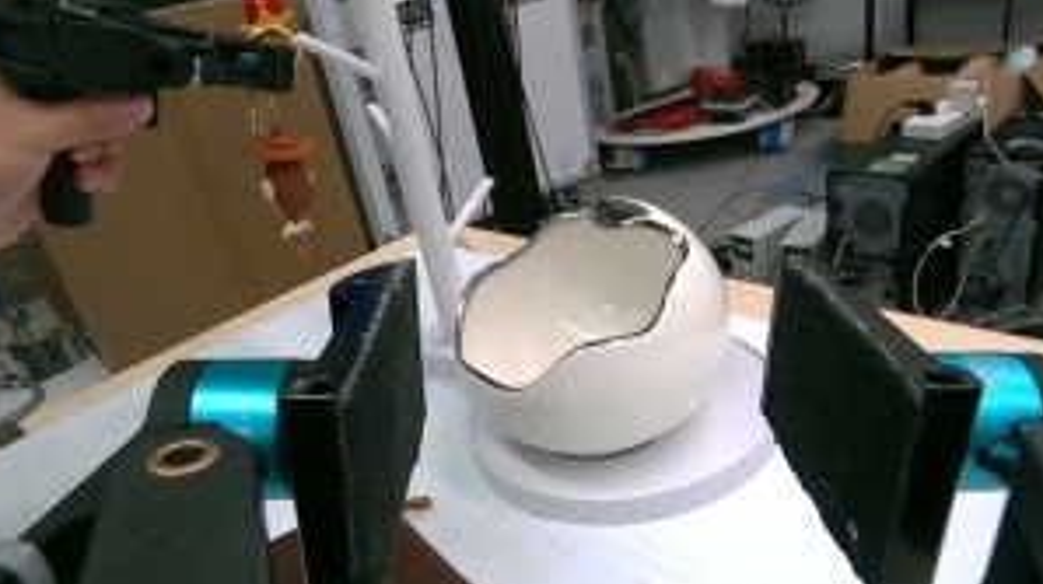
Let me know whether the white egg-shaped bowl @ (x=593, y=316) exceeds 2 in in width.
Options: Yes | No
Yes
